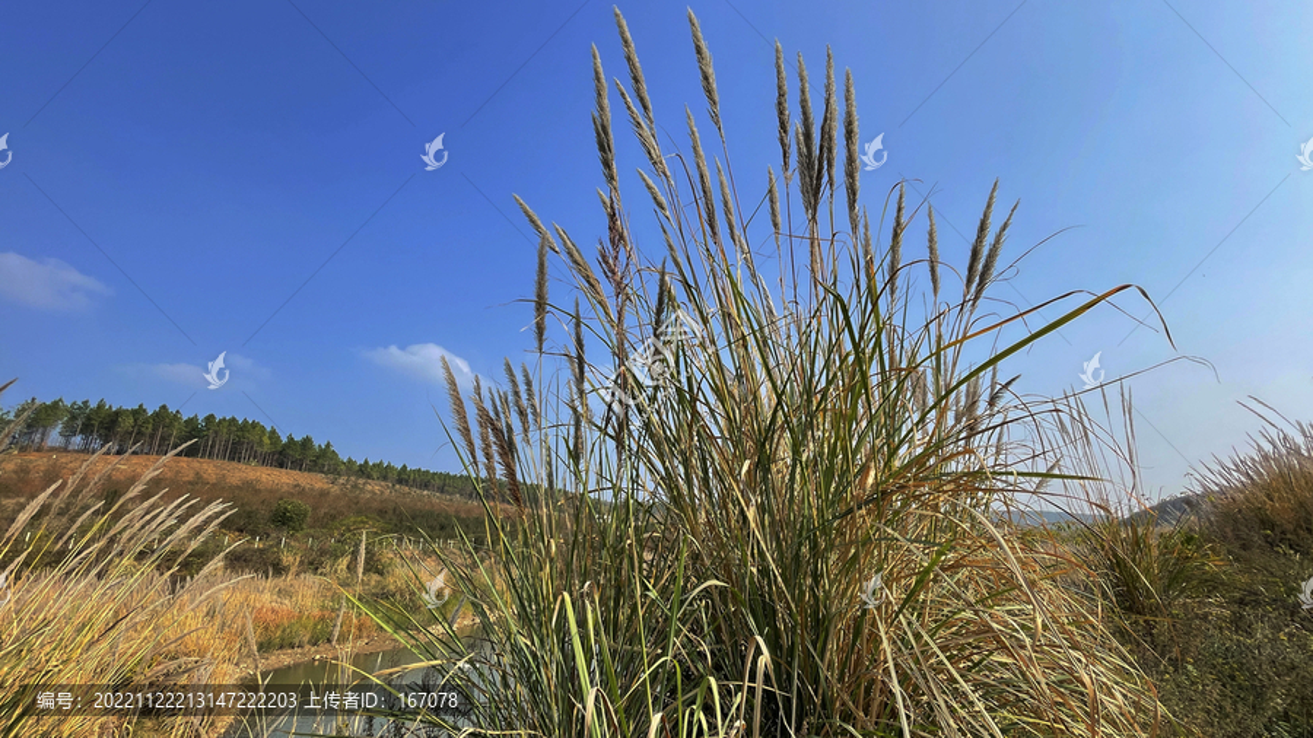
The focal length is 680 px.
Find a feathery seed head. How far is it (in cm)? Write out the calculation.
Pixel: (706, 73)
Edges: (690, 8), (722, 137)
Apparent size = √((722 - 690)² + (137 - 8)²) = 133 px
Actual size ≈ 37.0 cm
Depth = focal length × actual size / apparent size = 680 × 37.0 / 133 = 189.2 cm
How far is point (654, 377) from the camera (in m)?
1.795
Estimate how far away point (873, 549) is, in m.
1.562
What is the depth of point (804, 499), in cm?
162.5
